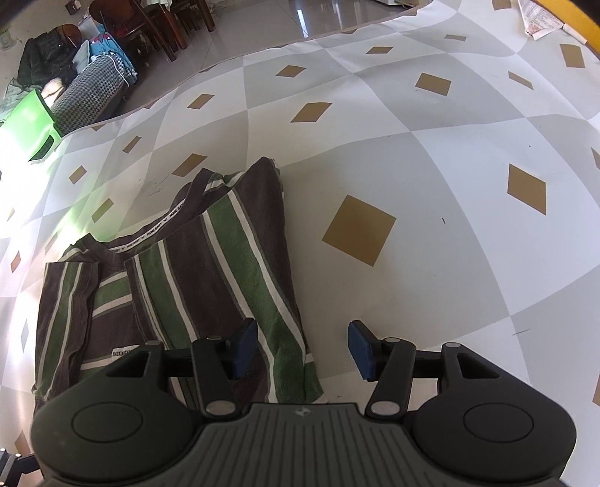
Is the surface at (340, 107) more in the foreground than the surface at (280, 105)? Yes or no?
Yes
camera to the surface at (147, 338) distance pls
7.5 inches
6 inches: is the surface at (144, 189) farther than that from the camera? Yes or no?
Yes
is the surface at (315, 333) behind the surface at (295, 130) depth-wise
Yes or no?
No
